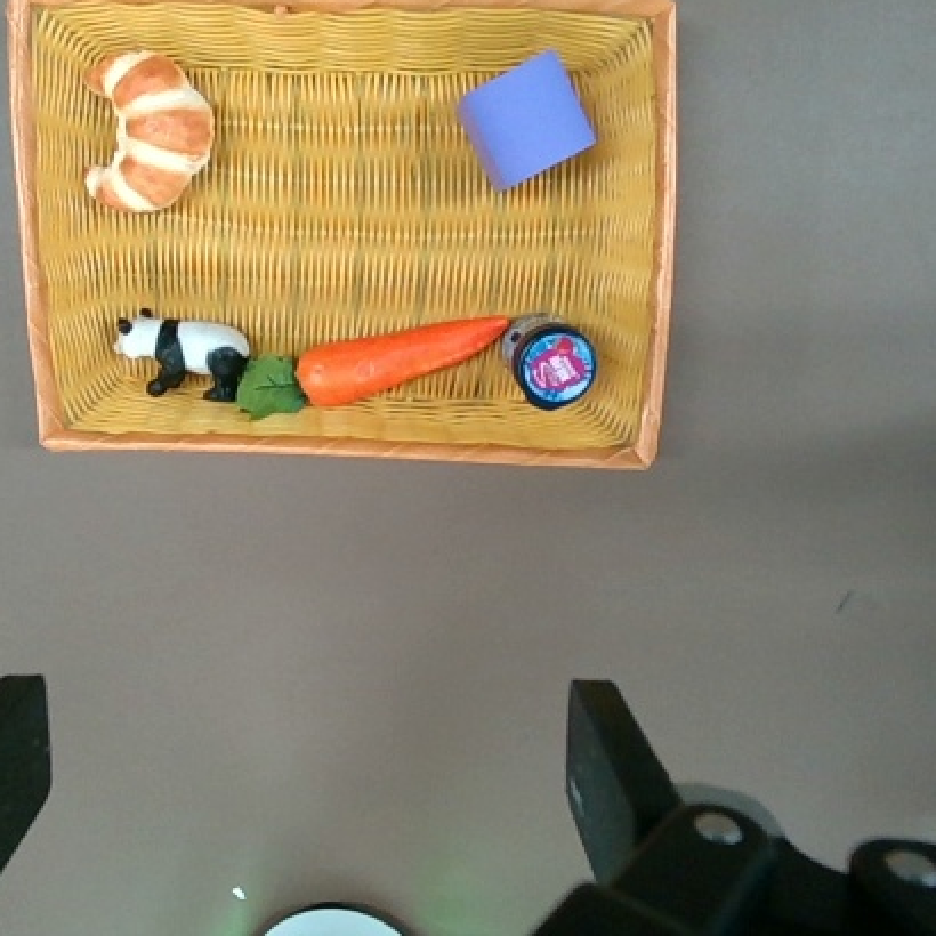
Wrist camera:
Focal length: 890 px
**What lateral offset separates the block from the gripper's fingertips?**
right by 10.5 cm

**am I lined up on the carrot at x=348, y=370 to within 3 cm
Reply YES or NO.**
NO

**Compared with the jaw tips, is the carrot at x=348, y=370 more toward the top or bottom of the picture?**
top

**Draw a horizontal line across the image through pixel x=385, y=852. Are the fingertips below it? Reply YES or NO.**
NO

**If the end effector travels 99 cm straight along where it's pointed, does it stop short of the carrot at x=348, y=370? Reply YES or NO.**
NO

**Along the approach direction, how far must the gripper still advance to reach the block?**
37.3 cm

